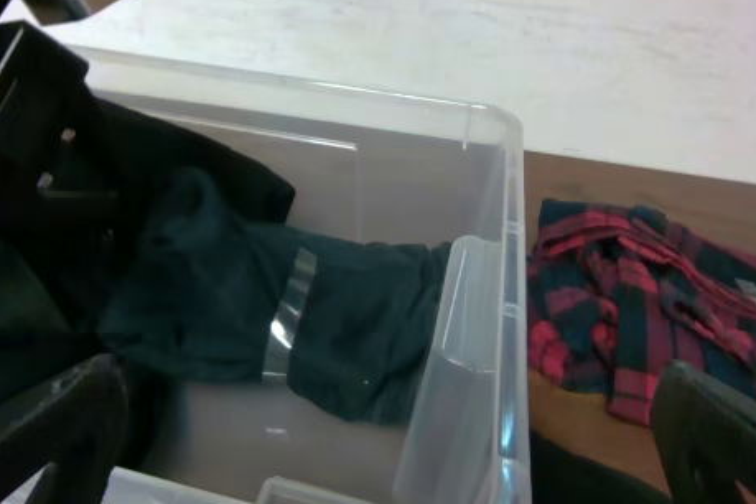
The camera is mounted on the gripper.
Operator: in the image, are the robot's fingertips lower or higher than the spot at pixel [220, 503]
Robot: higher
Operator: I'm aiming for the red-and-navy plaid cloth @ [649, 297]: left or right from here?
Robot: right
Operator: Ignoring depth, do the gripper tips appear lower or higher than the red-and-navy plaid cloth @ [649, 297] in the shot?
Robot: lower
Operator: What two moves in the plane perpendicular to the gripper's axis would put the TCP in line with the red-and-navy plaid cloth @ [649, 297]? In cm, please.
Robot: right by 14.9 centimeters, down by 10.3 centimeters
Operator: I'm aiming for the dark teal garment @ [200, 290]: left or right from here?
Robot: left
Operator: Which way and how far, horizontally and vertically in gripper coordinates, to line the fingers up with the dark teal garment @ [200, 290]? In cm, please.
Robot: left by 9.5 centimeters, down by 8.0 centimeters
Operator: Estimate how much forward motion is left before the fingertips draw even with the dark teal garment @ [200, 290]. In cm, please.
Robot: about 15.5 centimeters
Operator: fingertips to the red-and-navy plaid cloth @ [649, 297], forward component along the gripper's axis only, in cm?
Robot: about 18.4 centimeters
